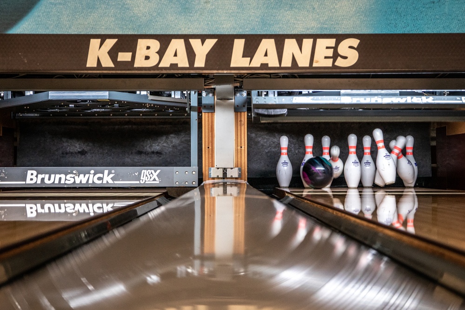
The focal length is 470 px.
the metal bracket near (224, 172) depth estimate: 3.04 meters
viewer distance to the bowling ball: 3.01 meters
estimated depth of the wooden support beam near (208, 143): 3.09 meters
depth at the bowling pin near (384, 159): 3.25 meters
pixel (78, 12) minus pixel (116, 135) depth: 1.02 meters
